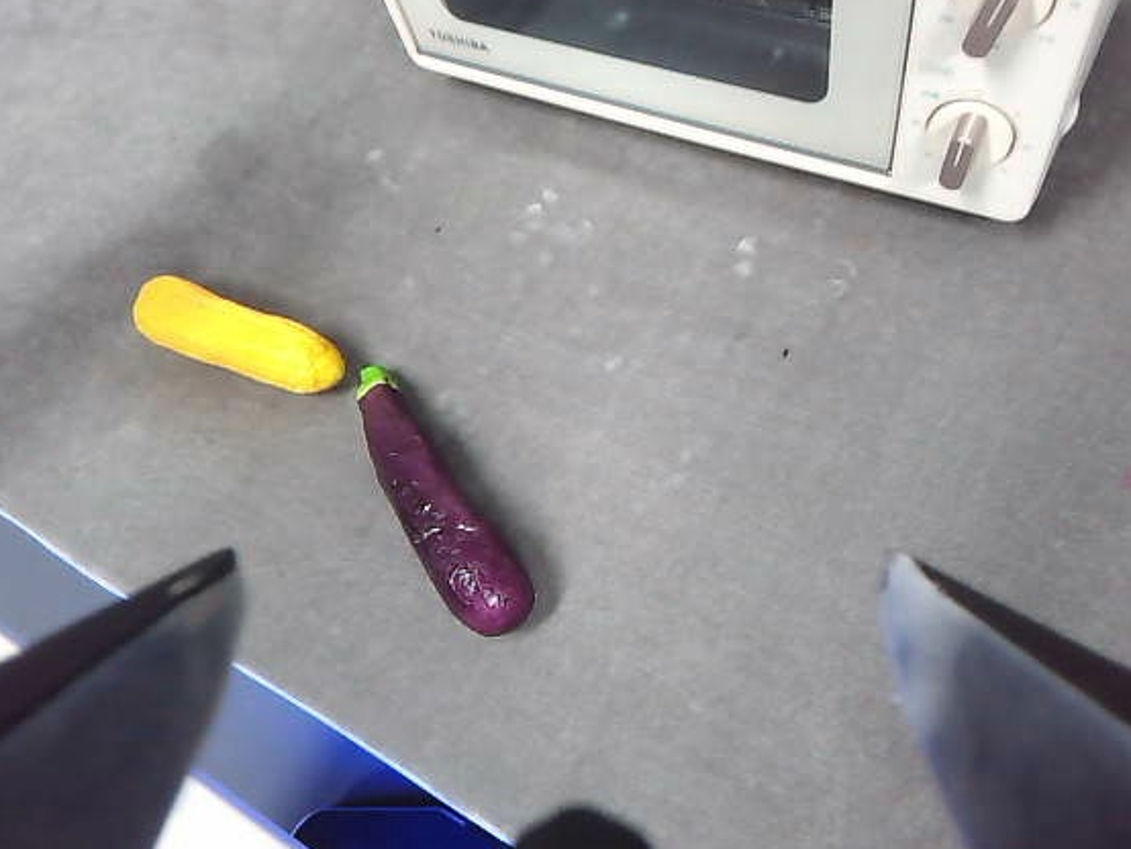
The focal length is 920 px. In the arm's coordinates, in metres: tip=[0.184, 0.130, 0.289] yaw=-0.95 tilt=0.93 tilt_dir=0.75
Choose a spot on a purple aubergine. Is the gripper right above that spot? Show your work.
Purple aubergine: pixel (482, 582)
Going straight down, the gripper lands at: (669, 819)
Offset right in the picture ≈ -0.074 m
Offset up in the picture ≈ 0.089 m
Picture right, in the arm's axes = (cos(yaw), sin(yaw)) = (cos(-0.95), sin(-0.95)) = (0.582, -0.813)
Picture up, in the arm's axes = (-sin(yaw), cos(yaw)) = (0.813, 0.582)
Move = offset right × picture right + offset up × picture up = -0.074 × (0.582, -0.813) + 0.089 × (0.813, 0.582) = (0.029, 0.112) m
Target = tip + move = (0.184, 0.130) + (0.029, 0.112) = (0.213, 0.242) m
Length of the move = √(0.029² + 0.112²) = 0.116 m
Lined up (within 0.02 m)? 0.116 ≥ 0.02, so no
